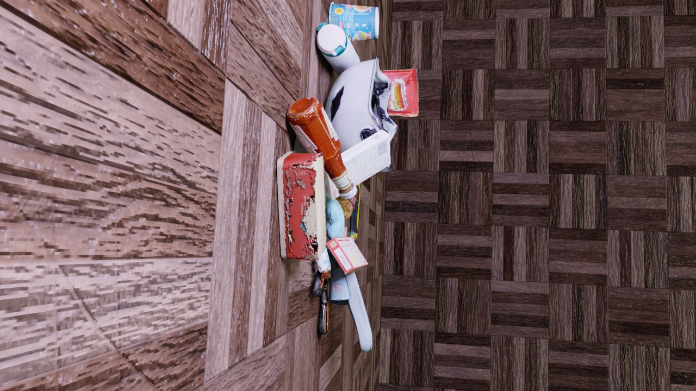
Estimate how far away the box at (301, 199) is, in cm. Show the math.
Opposite edges: (300, 152), (303, 259)
Physical size across the view ≈ 17.4 cm
Size in the image = sqrt((303 - 300)^2 + (259 - 152)^2) = 107 px
Focal length ≈ 500 px
Distance from the camera = focal length * physical size / size in the image = 500 * 17.4 / 107 = 81.3 cm
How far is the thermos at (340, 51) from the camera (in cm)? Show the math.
Opposite edges: (321, 23), (349, 67)
Physical size across the view ≈ 11.4 cm
Size in the image = sqrt((349 - 321)^2 + (67 - 23)^2) = 52 px
Distance from the camera = focal length * physical size / size in the image = 500 * 11.4 / 52 = 109.6 cm
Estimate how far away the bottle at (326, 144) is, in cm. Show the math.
Opposite edges: (296, 100), (354, 197)
Physical size across the view ≈ 19.5 cm
Size in the image = sqrt((354 - 296)^2 + (197 - 100)^2) = 113 px
Distance from the camera = focal length * physical size / size in the image = 500 * 19.5 / 113 = 86.3 cm
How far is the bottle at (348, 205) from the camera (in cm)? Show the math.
Opposite edges: (337, 201), (360, 187)
Physical size across the view ≈ 6.8 cm
Size in the image = sqrt((360 - 337)^2 + (201 - 187)^2) = 27 px
Distance from the camera = focal length * physical size / size in the image = 500 * 6.8 / 27 = 125.9 cm
